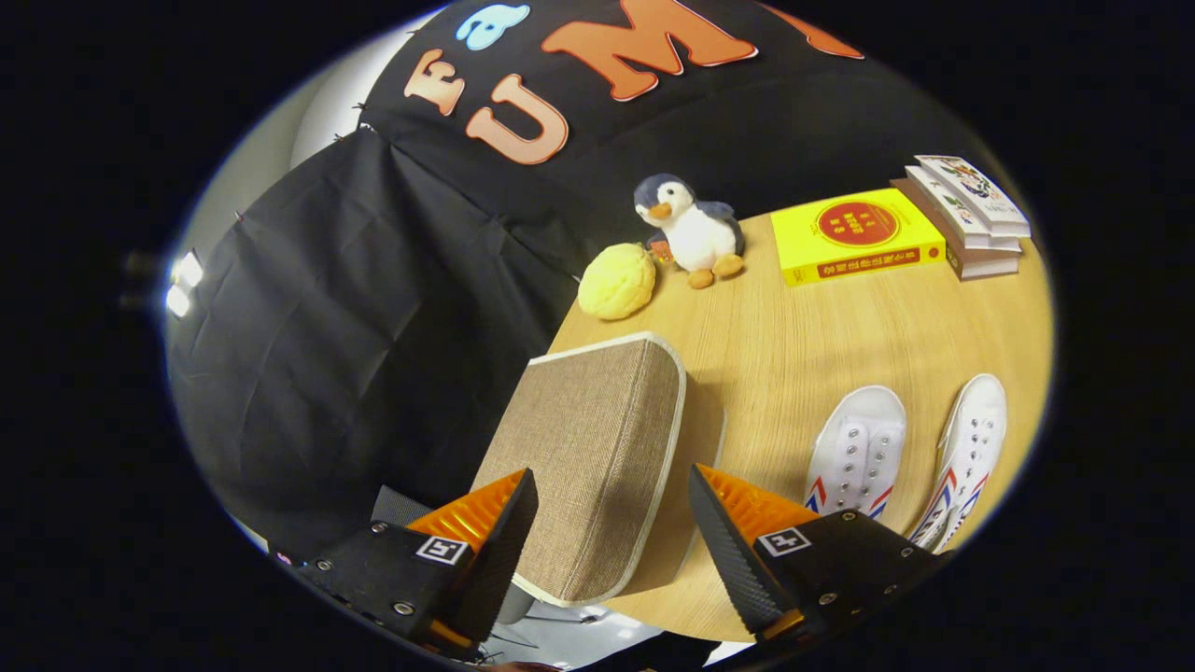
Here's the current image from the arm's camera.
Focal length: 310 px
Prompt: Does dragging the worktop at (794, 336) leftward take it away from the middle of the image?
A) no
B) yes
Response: A) no

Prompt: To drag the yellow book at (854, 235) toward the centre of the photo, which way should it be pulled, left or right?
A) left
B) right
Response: A) left

